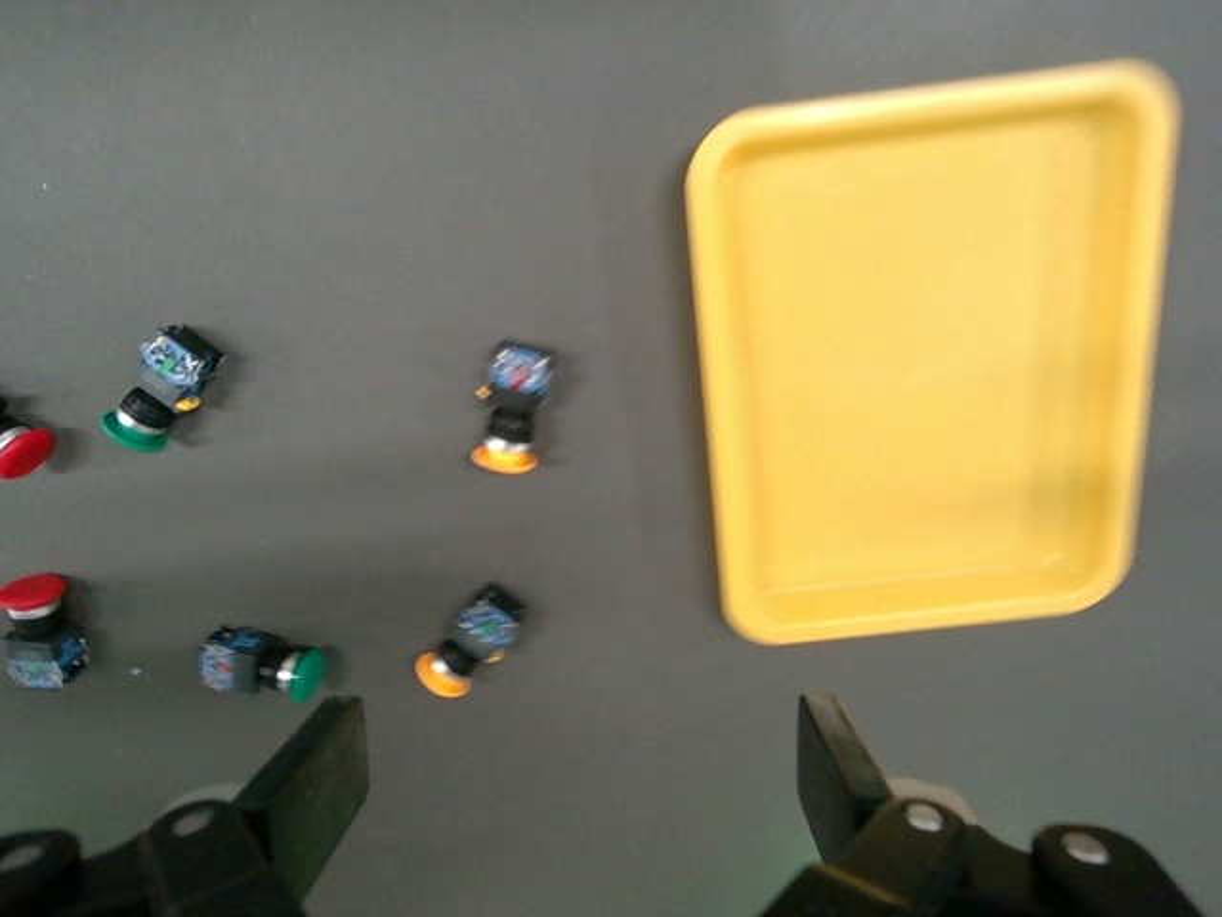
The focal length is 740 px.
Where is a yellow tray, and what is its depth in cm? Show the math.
Pixel: (936, 352)
Edge pixels: (925, 86), (974, 624)
Size in pixels = √((974 - 925)² + (624 - 86)²) = 540 px
Real size ≈ 33.5 cm
Depth = focal length · real size / size in pixels = 740 · 33.5 / 540 = 45.9 cm
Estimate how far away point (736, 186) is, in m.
0.43
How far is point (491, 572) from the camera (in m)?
0.52
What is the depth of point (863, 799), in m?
0.11
